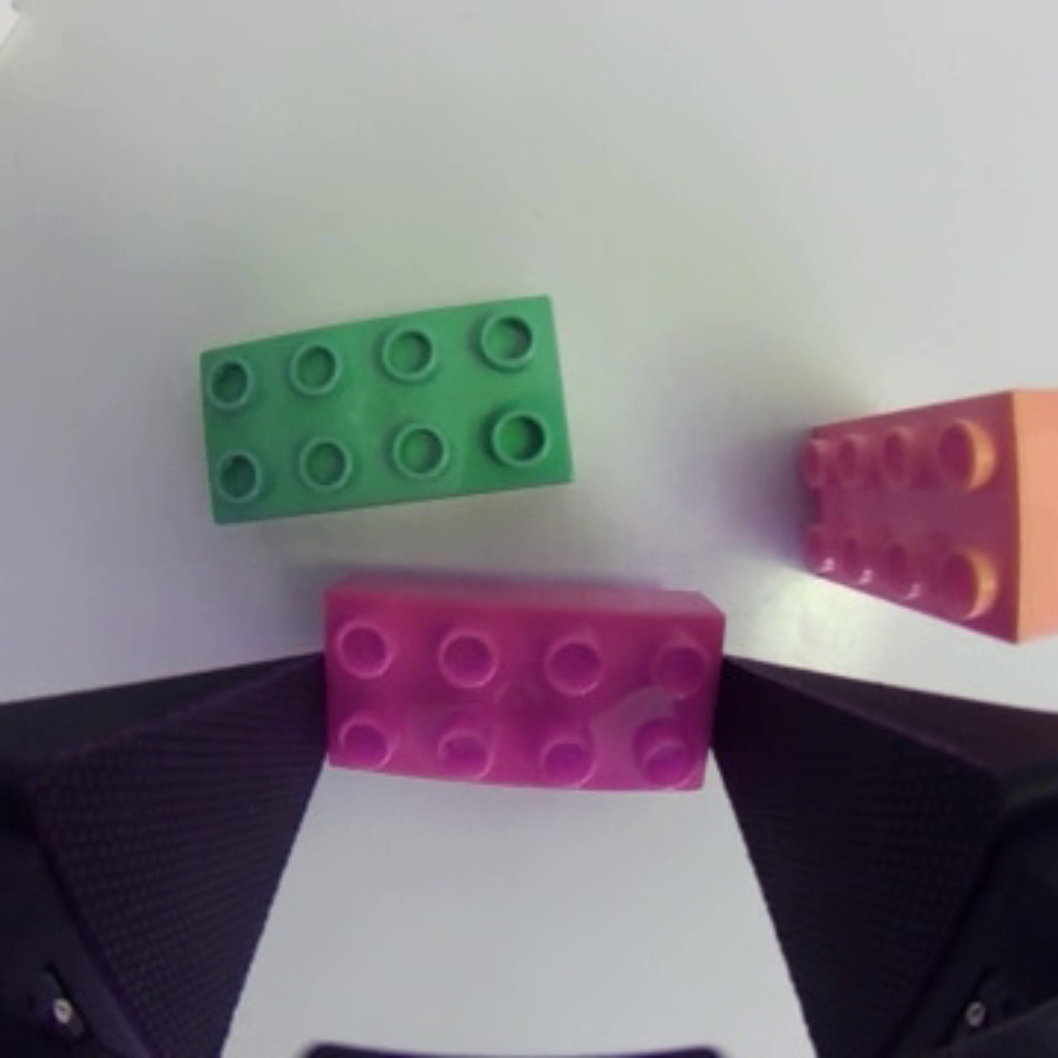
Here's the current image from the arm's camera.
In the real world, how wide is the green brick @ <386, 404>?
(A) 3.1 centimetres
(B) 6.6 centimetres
A
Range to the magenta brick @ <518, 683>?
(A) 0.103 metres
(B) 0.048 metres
A
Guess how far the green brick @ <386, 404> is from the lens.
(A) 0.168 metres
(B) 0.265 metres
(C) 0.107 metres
C
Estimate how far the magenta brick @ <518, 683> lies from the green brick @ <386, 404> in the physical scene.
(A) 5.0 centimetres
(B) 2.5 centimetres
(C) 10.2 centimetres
A
